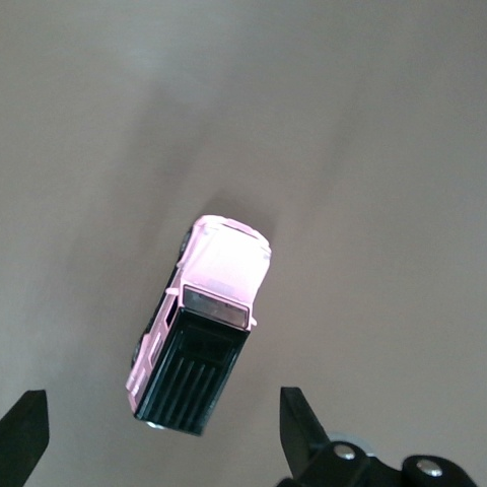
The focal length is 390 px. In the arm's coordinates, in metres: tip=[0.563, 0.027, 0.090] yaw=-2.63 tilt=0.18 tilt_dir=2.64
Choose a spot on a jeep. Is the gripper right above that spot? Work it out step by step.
Jeep: at (203, 324)
Where the gripper would land: (162, 331)
Gap right in the picture ≈ 0.023 m
Gap up in the picture ≈ 0.006 m
Picture right, in the arm's axes = (cos(yaw), sin(yaw)) = (cos(-2.63), sin(-2.63)) = (-0.872, -0.490)
Picture up, in the arm's axes = (-sin(yaw), cos(yaw)) = (0.490, -0.872)
Move = gap right × picture right + gap up × picture up = 0.023 × (-0.872, -0.490) + 0.006 × (0.490, -0.872) = (-0.017, -0.017) m
New position = tip + move = (0.563, 0.027) + (-0.017, -0.017) = (0.546, 0.010) m
Length of the move = √((-0.017)² + (-0.017)²) = 0.024 m
Lined up (within 0.02 m)? 0.024 ≥ 0.02, so no
